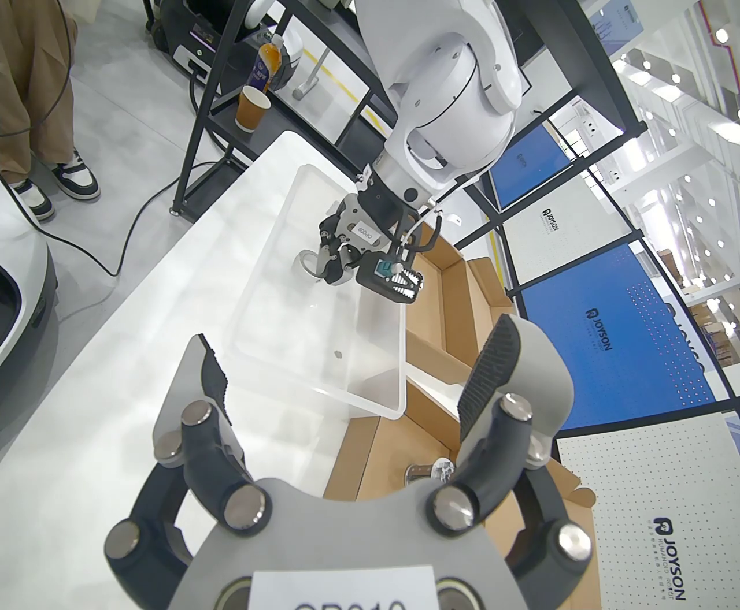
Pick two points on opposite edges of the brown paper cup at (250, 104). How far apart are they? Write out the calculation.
True size ≈ 11.4 cm
Edges: (237, 126), (260, 91)
Size in the image = √((260 − 237)² + (126 − 91)²) = 42 px
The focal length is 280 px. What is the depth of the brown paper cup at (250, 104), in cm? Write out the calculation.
Depth = focal length × true size ÷ size in the image = 280 × 11.4 ÷ 42 = 76.0 cm
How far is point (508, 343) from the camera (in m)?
0.088
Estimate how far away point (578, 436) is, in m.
1.739
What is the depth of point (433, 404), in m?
0.396
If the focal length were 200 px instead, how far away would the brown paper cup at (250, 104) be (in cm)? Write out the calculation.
Depth = focal length × true size ÷ size in the image = 200 × 11.4 ÷ 42 = 54.3 cm
